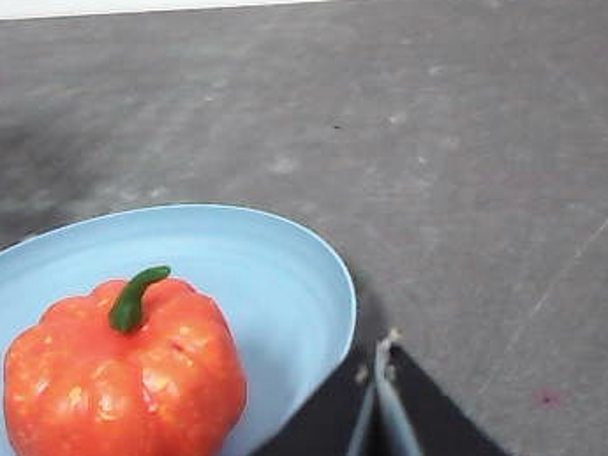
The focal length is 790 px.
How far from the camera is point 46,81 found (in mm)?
672

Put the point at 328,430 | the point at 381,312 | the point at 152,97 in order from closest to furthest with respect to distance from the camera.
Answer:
the point at 328,430 → the point at 381,312 → the point at 152,97

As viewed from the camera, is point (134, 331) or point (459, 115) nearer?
point (134, 331)

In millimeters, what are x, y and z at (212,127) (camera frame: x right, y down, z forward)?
(-62, -69, 549)

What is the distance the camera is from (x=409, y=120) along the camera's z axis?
0.511 m

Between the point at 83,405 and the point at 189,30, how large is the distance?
543mm

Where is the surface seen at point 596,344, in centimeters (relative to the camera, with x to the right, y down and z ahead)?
(11.7, 4.7, 31.0)

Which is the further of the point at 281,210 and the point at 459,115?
the point at 459,115

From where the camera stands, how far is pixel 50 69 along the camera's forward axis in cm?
69.8

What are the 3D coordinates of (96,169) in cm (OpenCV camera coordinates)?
(-13.1, -3.7, 51.7)

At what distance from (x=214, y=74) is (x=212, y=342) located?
1.316 ft

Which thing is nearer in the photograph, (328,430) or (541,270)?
(328,430)

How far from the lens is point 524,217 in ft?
1.295

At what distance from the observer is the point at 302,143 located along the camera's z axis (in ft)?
1.662

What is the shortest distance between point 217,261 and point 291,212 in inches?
2.50

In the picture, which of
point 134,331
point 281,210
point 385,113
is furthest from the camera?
point 385,113

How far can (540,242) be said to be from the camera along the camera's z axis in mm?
375

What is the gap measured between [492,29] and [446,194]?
26.5 centimetres

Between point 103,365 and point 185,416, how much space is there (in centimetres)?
3.1

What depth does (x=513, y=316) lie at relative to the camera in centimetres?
33.3

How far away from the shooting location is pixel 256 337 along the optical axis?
34.5 cm

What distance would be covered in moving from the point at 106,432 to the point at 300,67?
0.418m

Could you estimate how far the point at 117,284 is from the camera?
30.0 cm
